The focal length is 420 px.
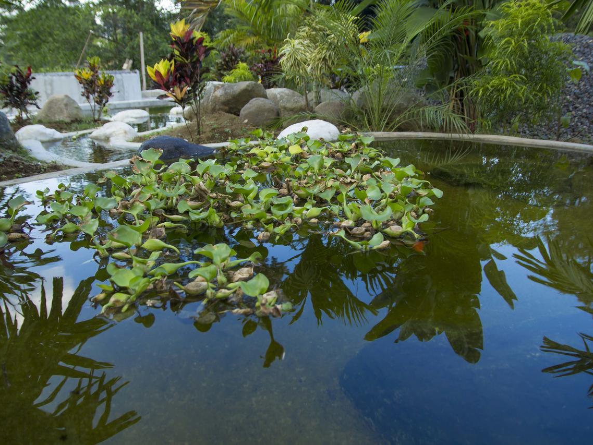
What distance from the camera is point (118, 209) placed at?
2.50 metres

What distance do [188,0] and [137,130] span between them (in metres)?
4.32

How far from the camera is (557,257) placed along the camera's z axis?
1919 millimetres

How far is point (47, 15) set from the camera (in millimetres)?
20014

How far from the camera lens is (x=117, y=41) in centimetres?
2200

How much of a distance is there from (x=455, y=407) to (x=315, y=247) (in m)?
1.13

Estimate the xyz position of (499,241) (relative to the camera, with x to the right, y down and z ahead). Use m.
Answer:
(1.02, 0.10, 2.12)

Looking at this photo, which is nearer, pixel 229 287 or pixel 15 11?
pixel 229 287

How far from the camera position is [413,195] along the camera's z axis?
278cm

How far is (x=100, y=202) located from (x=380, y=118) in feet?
15.7

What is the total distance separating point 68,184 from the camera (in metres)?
3.20

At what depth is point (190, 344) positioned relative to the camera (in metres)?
1.33

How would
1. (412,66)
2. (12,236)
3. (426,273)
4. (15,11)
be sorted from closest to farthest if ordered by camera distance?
(426,273), (12,236), (412,66), (15,11)

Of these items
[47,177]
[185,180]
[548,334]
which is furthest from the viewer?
[47,177]

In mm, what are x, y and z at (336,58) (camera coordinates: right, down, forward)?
(639, -2646, 6759)

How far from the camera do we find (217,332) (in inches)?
55.1

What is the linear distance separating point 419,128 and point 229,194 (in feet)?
15.4

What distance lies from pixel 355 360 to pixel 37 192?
7.84ft

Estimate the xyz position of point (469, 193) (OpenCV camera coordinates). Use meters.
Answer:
(1.22, -0.20, 2.95)

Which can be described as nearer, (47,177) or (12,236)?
(12,236)

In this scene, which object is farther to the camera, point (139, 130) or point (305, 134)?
point (139, 130)

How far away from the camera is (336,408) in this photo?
3.51 feet

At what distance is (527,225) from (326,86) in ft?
19.1
